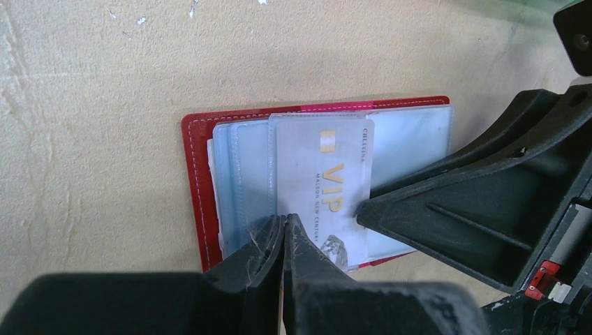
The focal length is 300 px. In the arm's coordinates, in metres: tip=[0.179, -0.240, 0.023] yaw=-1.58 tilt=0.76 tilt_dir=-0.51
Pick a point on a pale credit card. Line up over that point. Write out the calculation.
Pale credit card: at (323, 148)
Spot straight below the gripper: (274, 212)
Error right in the image ≈ 0.022 m
Error up in the image ≈ 0.035 m
Image right, in the arm's axes = (cos(yaw), sin(yaw)) = (cos(-1.58), sin(-1.58)) = (-0.009, -1.000)
Image up, in the arm's axes = (-sin(yaw), cos(yaw)) = (1.000, -0.009)
Move = error right * image right + error up * image up = 0.022 * (-0.009, -1.000) + 0.035 * (1.000, -0.009) = (0.035, -0.022) m
Target = tip + move = (0.179, -0.240) + (0.035, -0.022) = (0.214, -0.262) m
Distance to move = sqrt(0.035^2 + (-0.022)^2) = 0.041 m
Lined up before moving (within 0.02 m)? 0.041 >= 0.02, so no
